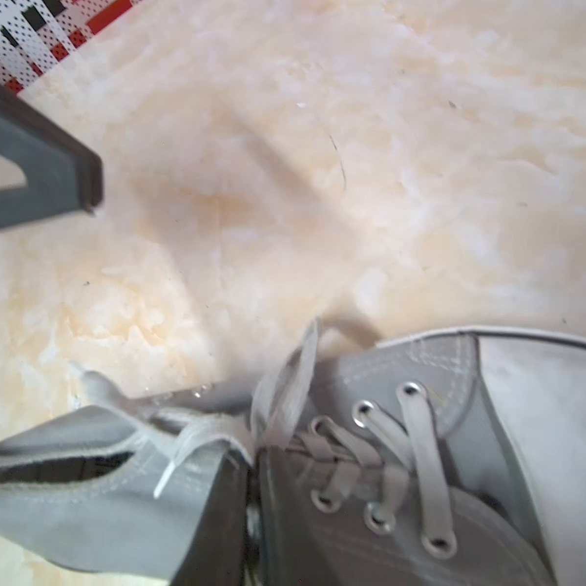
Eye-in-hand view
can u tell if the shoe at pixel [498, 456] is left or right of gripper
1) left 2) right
2) right
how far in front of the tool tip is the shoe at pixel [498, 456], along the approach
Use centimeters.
0.6 centimeters.
